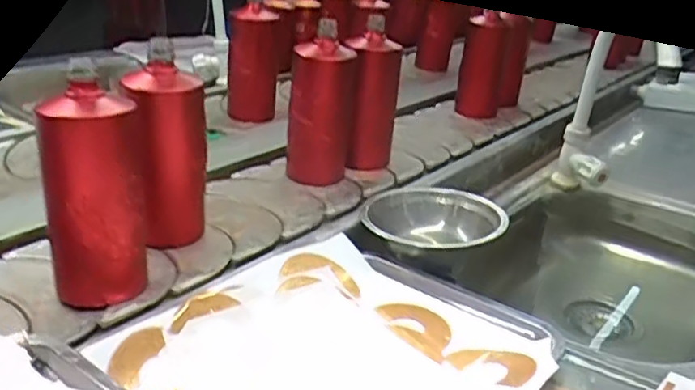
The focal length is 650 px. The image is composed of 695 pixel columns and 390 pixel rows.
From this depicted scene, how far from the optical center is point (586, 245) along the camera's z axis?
94.3cm

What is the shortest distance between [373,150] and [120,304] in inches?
18.21

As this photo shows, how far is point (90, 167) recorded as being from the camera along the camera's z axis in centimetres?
55.0

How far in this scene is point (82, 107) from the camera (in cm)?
56.3

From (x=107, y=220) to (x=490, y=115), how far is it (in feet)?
2.971

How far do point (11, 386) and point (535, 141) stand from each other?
2.817ft

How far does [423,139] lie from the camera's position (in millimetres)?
1117

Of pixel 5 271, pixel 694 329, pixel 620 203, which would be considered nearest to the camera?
pixel 5 271

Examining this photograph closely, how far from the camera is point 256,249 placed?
0.714m

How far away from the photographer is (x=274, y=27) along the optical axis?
3.579 feet

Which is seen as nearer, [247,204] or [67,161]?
[67,161]

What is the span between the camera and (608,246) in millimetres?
904

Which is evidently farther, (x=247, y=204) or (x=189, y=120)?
(x=247, y=204)

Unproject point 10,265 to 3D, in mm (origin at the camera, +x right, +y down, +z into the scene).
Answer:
(-335, 70, 645)

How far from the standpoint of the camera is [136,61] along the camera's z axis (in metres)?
0.665

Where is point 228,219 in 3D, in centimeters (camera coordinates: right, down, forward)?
(-14.3, 3.0, 77.9)

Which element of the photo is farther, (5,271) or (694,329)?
(694,329)

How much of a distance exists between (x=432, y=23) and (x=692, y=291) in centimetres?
97.6

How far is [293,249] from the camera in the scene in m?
0.706

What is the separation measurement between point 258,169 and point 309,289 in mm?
334

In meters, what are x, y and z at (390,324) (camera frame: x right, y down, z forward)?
(0.042, 0.125, 0.629)

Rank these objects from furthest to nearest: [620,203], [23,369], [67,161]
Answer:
[620,203], [67,161], [23,369]

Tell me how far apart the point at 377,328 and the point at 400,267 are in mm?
99
